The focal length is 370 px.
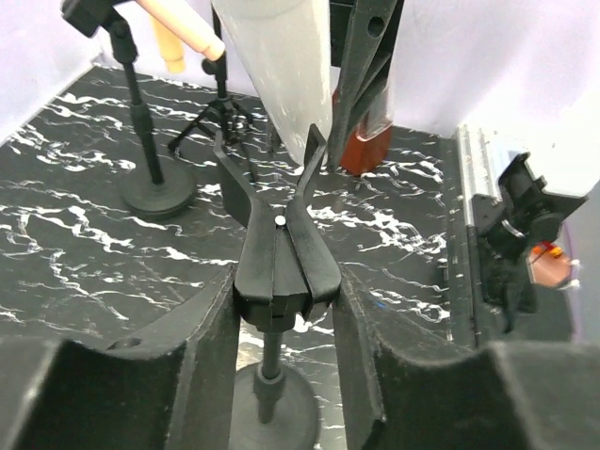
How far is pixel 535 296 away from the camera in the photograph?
49.5 centimetres

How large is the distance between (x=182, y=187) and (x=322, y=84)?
1.384 ft

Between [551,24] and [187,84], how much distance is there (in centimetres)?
62.8

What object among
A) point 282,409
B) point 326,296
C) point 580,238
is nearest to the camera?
point 326,296

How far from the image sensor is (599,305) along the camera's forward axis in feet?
1.634

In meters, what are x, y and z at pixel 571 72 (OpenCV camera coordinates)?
(0.452, -0.253, 0.618)

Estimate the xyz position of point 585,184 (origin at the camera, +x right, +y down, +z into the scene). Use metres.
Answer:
(0.309, -0.044, 0.402)

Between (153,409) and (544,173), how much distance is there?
1.564 feet

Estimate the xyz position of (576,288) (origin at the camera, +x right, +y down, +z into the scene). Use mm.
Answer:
(384, 88, 512)

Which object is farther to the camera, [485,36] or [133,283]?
[485,36]

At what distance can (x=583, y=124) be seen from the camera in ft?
1.220

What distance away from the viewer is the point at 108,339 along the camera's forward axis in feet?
1.312

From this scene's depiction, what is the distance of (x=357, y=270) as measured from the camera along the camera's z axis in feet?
1.615

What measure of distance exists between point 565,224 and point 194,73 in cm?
71.9

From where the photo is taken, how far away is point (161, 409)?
4.7 centimetres

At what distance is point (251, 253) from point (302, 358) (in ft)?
1.038

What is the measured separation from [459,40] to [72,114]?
0.670m

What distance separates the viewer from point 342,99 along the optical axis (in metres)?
0.203

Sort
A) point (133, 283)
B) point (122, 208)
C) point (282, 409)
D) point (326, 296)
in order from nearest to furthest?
point (326, 296), point (282, 409), point (133, 283), point (122, 208)

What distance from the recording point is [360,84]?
201mm

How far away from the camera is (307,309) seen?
12.0 cm

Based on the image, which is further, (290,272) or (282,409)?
(282,409)

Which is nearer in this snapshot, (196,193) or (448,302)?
(448,302)
